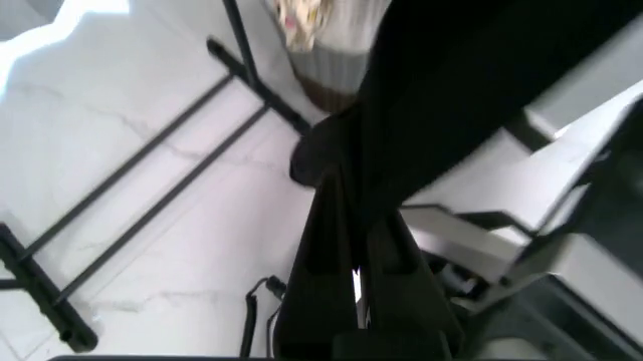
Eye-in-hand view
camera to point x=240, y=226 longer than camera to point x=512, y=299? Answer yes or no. yes
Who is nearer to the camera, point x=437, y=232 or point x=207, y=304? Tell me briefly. The closer one is point x=437, y=232.
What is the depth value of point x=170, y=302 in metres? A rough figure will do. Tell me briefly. I'd say 0.76 m.
